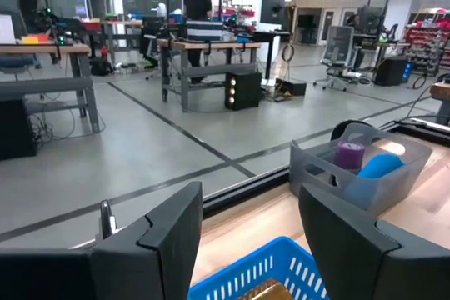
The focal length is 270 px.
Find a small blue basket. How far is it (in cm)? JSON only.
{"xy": [260, 267], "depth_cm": 23.7}
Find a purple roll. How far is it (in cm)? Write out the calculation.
Pixel: (349, 154)
Endpoints: (336, 152), (362, 158)
Size in pixels = √((362 − 336)² + (158 − 152)²) = 27 px
Real size ≈ 4.3 cm
Depth = focal length × real size ÷ size in pixels = 270 × 4.3 ÷ 27 = 43.0 cm
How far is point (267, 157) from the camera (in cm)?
248.7
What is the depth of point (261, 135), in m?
2.981
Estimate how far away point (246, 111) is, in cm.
372.0
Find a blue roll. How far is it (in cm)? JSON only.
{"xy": [381, 163], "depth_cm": 37.5}
